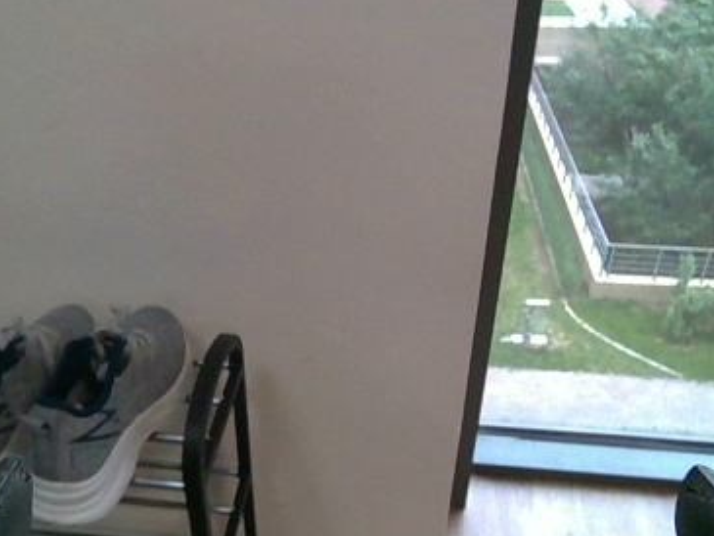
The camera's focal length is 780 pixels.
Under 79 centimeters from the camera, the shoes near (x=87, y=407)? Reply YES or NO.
YES.
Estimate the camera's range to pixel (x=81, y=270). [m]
About 0.71 meters.
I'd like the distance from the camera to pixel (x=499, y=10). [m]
About 0.58 meters.
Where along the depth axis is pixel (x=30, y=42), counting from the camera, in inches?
About 24 inches.
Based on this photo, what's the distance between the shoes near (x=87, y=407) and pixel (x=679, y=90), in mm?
About 720 millimeters.
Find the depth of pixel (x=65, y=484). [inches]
About 24 inches.
